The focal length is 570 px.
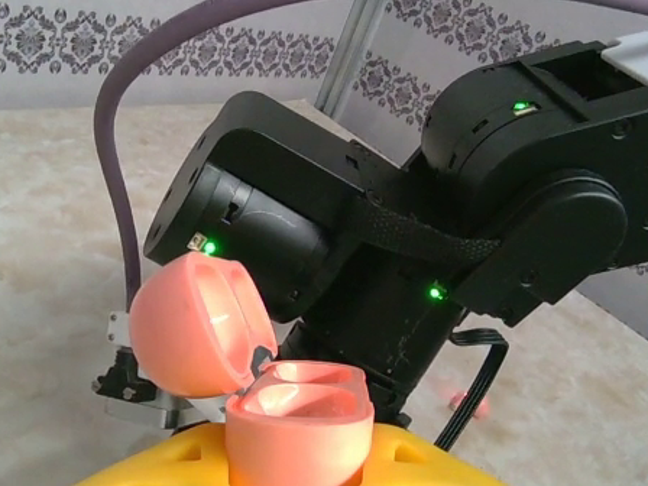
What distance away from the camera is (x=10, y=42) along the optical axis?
0.560 m

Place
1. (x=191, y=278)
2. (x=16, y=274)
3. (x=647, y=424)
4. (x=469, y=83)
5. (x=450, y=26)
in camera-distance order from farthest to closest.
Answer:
(x=450, y=26)
(x=647, y=424)
(x=16, y=274)
(x=469, y=83)
(x=191, y=278)

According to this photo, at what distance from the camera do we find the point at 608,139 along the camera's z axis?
17.1cm

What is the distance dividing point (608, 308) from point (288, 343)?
2.221 ft

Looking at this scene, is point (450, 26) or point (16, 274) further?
point (450, 26)

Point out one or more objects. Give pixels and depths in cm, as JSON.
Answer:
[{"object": "charging case", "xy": [292, 482], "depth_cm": 7.3}]

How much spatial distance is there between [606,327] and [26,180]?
644 mm

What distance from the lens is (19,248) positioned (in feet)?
1.390

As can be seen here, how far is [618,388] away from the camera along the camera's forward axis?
1.903ft

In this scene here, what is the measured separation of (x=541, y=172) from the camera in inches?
6.91

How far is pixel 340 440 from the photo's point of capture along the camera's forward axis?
7.3cm

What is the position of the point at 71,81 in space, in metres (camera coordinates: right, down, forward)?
(-0.288, -0.184, 0.633)

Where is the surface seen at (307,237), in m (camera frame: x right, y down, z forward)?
(-0.006, -0.002, 0.196)

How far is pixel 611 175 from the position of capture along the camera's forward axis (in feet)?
0.581

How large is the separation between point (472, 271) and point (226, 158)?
0.283ft

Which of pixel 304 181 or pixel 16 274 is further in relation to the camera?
pixel 16 274

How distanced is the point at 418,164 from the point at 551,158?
0.069 m

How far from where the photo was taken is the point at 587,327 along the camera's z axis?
0.663 meters
